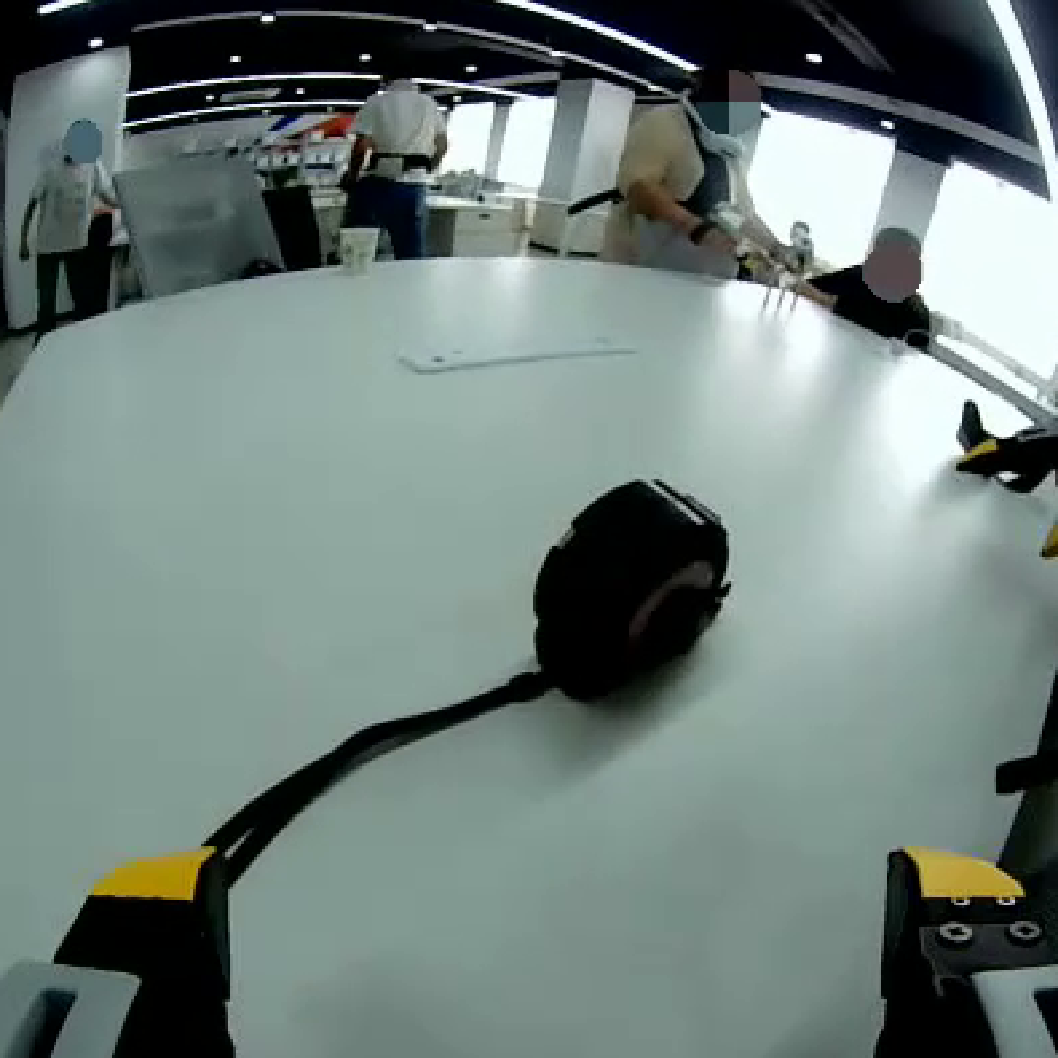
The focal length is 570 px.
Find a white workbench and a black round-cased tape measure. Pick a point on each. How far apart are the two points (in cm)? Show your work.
White workbench: pixel (266, 539), depth ~ 29.6 cm
Black round-cased tape measure: pixel (630, 582), depth ~ 21.0 cm
Offset in the image plane ~ 20.2 cm
Depth offset = 29.6 - 21.0 = 8.6 cm
Distance = sqrt(offset in the image plane**2 + depth offset**2) = sqrt(20.2**2 + 8.6**2) = 22.0 cm
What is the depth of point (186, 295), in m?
0.706
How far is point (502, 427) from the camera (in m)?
0.447
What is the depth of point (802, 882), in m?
0.204
